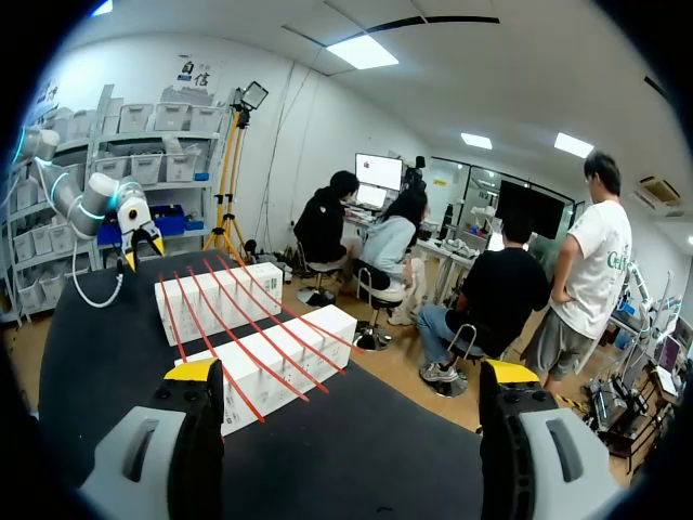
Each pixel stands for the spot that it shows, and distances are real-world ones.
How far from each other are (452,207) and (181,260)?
4.98 meters

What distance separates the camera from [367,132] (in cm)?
346.5

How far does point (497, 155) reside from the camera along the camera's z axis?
384.3cm

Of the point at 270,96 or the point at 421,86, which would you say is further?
the point at 421,86

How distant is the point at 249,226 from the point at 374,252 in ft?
6.22

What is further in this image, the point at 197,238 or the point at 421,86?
the point at 421,86

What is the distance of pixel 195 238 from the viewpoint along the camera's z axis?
2.01 meters

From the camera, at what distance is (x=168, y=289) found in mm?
311

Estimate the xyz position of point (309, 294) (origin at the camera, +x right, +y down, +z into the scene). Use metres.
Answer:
(-0.411, 0.276, 2.129)

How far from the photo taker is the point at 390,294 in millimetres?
1371

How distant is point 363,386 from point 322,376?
7.7 centimetres

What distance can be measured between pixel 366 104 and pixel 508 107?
90.68 inches

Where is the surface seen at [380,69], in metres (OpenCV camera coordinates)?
(0.352, -2.441, 2.066)

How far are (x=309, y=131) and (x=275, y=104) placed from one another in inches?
25.17

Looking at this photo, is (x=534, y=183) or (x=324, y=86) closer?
(x=324, y=86)

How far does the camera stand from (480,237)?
10.760 feet

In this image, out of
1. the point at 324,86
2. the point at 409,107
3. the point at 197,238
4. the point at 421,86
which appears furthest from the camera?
the point at 409,107

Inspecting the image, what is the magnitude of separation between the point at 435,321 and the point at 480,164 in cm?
496.4

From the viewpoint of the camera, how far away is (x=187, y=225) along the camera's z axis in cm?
156.3

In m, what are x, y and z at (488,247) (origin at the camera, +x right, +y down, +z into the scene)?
(1.173, -0.150, 1.712)

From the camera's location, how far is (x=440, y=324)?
49.14 inches

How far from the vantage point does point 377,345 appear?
5.269 feet

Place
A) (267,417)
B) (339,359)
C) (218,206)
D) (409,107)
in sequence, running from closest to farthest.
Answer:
(267,417) < (339,359) < (218,206) < (409,107)
